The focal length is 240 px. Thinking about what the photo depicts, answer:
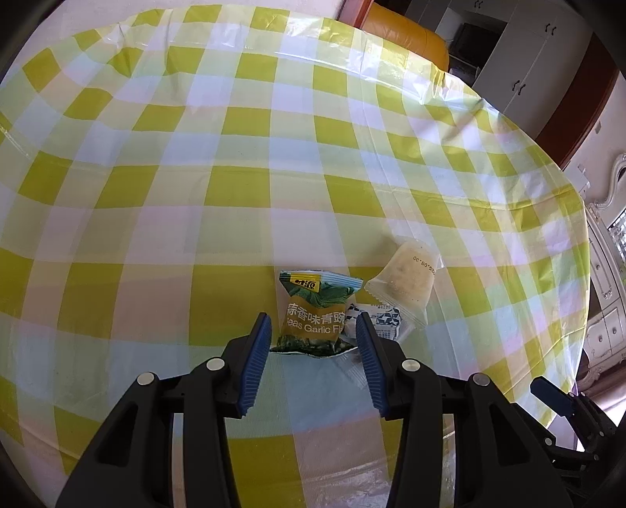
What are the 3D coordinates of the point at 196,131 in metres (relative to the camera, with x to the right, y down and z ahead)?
(-0.131, -0.142, 0.217)

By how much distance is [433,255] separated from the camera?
18.7 centimetres

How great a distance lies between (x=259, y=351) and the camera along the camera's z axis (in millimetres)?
90

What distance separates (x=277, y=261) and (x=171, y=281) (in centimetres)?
7.6

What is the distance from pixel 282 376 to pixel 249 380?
2.41 inches

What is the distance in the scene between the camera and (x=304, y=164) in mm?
237

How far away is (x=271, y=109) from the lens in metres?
0.26

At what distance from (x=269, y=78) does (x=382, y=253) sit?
0.28m

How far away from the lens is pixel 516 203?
305 mm

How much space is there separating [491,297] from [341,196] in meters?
0.20

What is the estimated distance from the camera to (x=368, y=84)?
1.034 feet

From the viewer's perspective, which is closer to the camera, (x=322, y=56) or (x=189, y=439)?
(x=189, y=439)

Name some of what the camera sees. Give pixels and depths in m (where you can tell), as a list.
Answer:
- orange chair (407, 35)
- clear-wrapped pale cake (407, 279)
- small blue-and-white packet (381, 319): 0.137 m
- green pea snack packet (313, 314): 0.134 m
- checked tablecloth (195, 176): 0.191 m

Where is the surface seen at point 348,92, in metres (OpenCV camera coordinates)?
(0.052, -0.257, 0.302)

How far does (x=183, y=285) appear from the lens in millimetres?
140

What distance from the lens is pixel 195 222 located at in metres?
0.17

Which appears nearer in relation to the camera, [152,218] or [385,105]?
[152,218]

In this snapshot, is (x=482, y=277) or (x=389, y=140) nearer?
(x=482, y=277)
